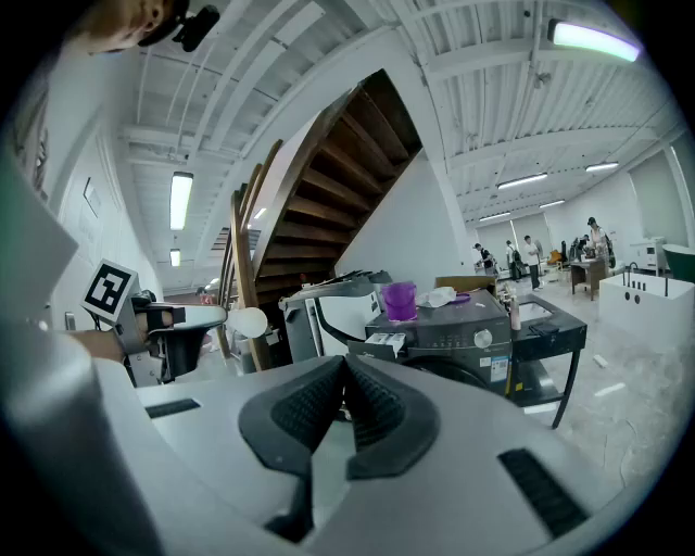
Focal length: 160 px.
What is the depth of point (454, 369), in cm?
51.8
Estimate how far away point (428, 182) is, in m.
1.734
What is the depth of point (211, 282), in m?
3.537
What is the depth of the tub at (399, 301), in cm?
73.0
